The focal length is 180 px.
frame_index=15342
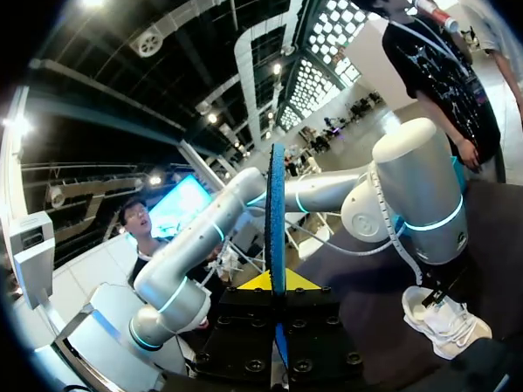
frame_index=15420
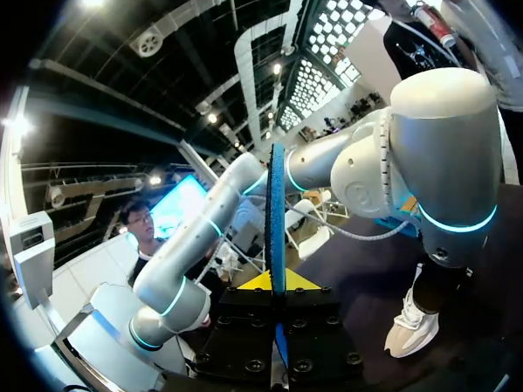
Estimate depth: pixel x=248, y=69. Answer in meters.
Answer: 5.07 meters
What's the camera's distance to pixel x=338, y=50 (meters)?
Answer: 4.77 meters
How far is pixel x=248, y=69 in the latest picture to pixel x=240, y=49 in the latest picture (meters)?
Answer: 1.13 meters
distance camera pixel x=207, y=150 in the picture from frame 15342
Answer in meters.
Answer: 7.91 meters
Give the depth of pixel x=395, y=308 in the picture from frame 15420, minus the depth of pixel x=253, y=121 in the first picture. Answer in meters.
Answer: -7.43 meters
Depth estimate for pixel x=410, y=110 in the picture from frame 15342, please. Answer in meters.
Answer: 3.31 meters
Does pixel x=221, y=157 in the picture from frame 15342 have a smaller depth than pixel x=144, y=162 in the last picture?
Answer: No
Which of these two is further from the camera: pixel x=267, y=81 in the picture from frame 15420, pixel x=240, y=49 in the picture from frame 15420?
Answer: Pixel x=267, y=81 in the picture from frame 15420
